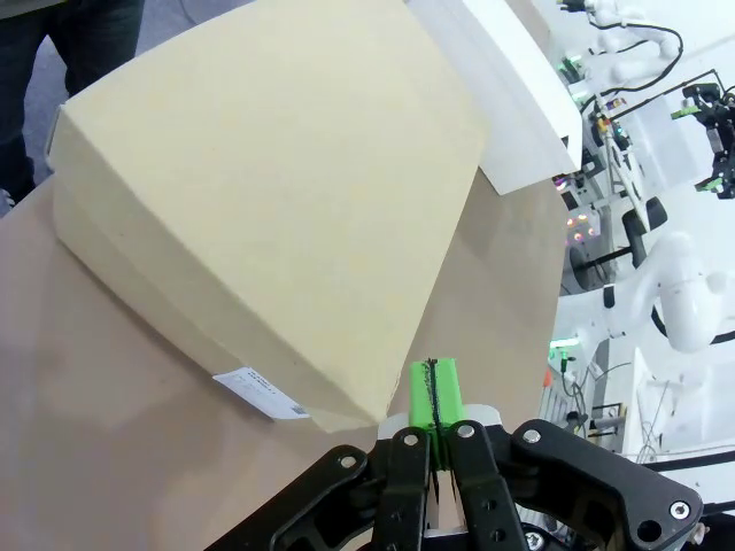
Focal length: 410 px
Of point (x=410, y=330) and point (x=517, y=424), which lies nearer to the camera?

point (x=410, y=330)

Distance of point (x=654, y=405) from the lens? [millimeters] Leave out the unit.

1068

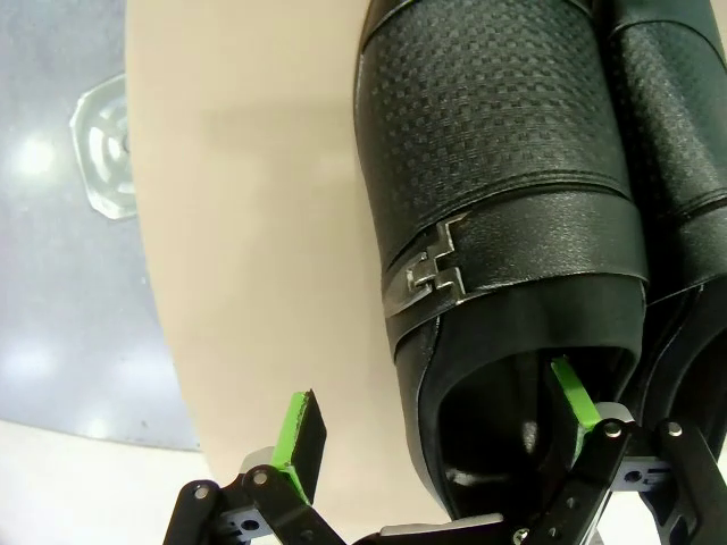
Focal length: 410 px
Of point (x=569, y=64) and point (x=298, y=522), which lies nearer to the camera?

point (x=298, y=522)

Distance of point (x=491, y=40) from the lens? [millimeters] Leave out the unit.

105

